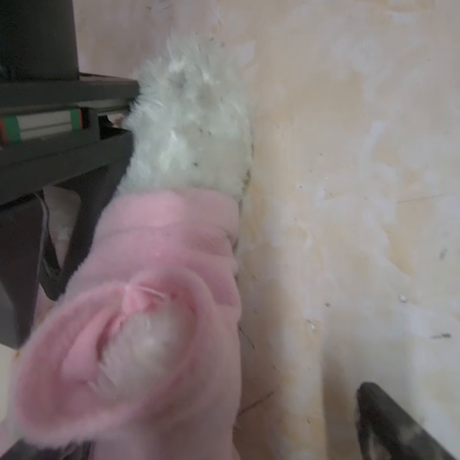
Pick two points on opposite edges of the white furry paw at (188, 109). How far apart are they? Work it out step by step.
Physical span ≈ 5.9 cm
Edges: (184, 187), (193, 40)
Apparent span = √((193 − 184)² + (187 − 40)²) = 147 px
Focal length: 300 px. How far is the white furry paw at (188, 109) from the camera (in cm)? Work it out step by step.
Depth = focal length × physical span / apparent span = 300 × 5.9 / 147 = 12.0 cm
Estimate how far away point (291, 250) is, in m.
0.146
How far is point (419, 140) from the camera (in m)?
0.122
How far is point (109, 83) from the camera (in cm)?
10.6
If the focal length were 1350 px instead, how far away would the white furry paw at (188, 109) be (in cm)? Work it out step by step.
Depth = focal length × physical span / apparent span = 1350 × 5.9 / 147 = 54.2 cm
